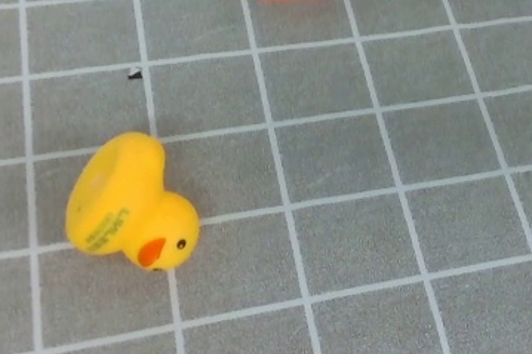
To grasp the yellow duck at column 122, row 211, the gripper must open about 4.8 centimetres.
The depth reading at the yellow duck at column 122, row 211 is 32.2 centimetres.
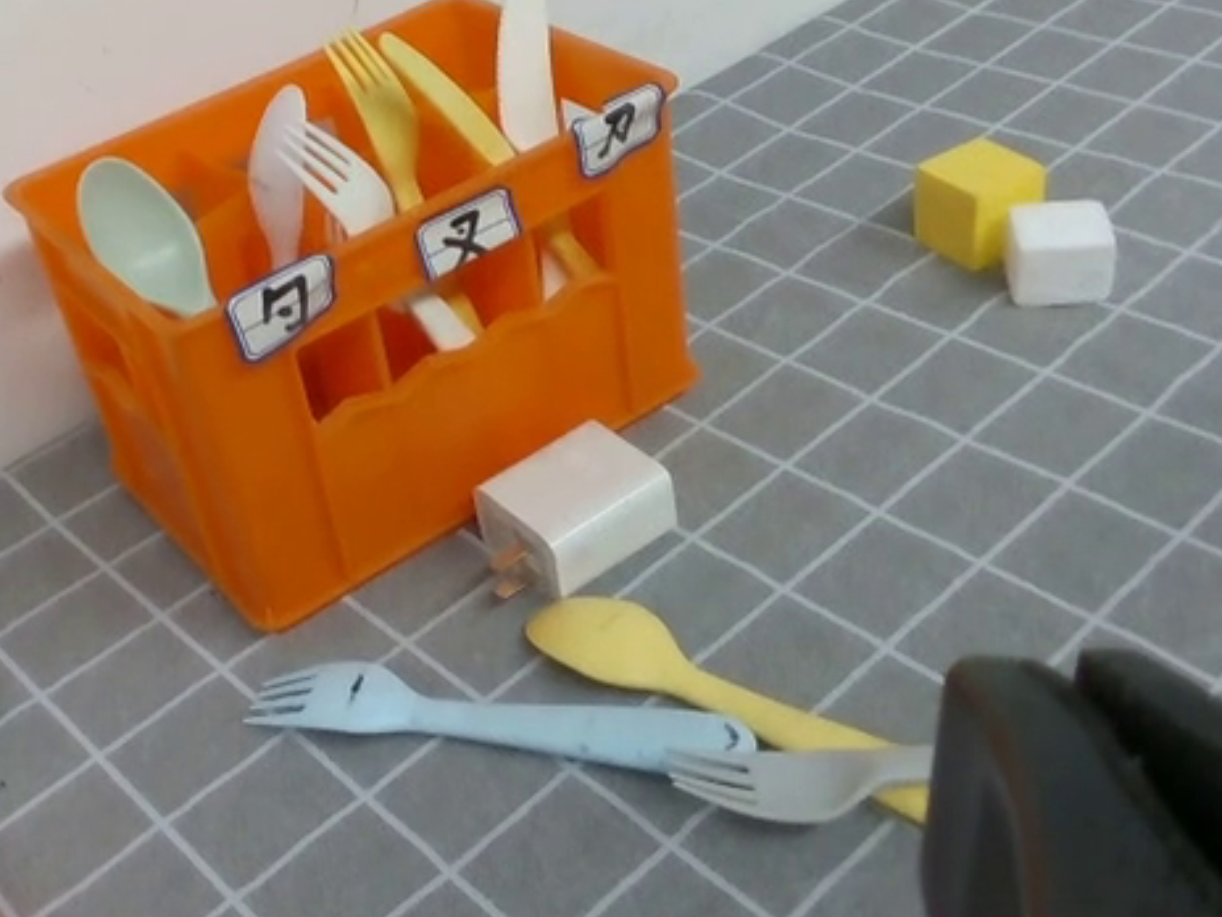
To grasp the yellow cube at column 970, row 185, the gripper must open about 4.3 centimetres.
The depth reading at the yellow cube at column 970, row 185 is 65.5 centimetres.
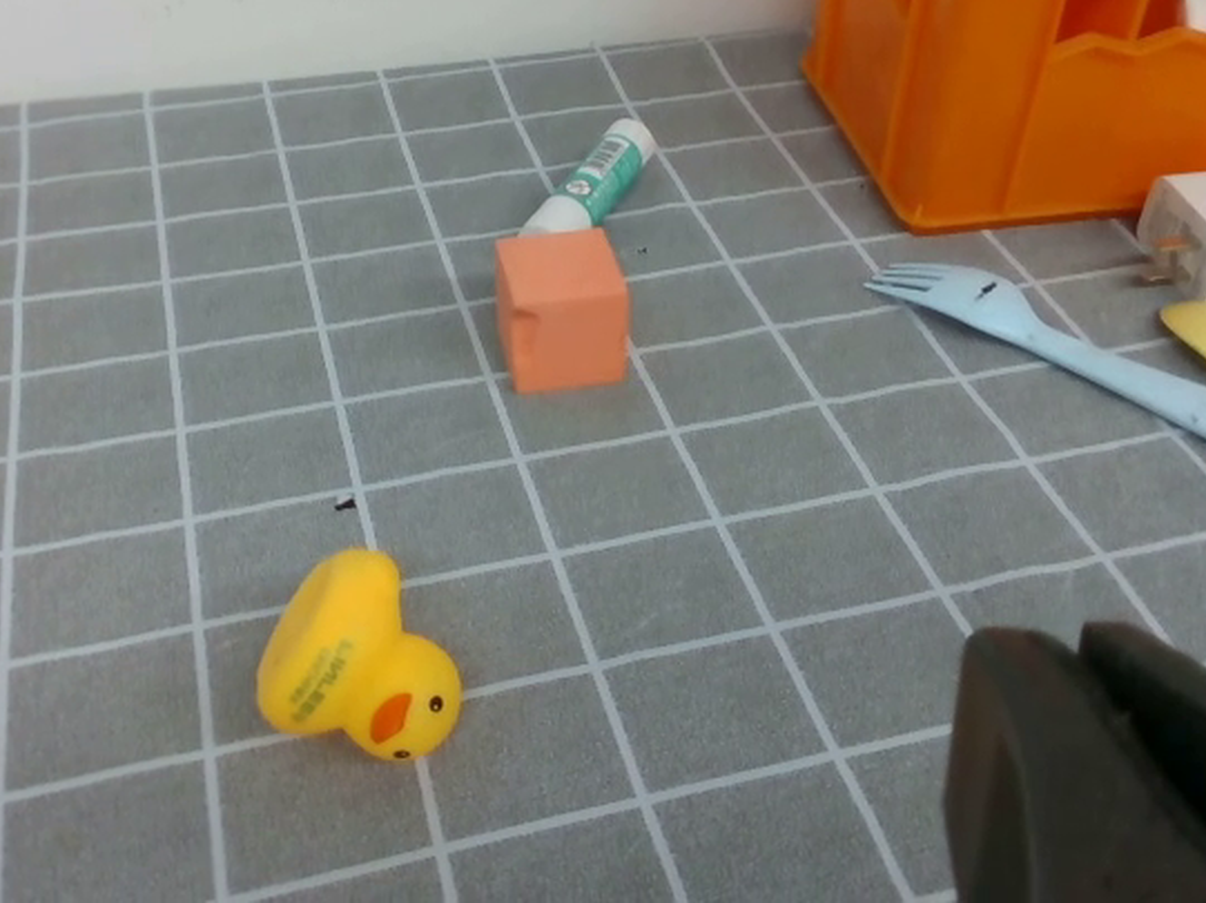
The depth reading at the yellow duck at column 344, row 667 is 30.9 centimetres.
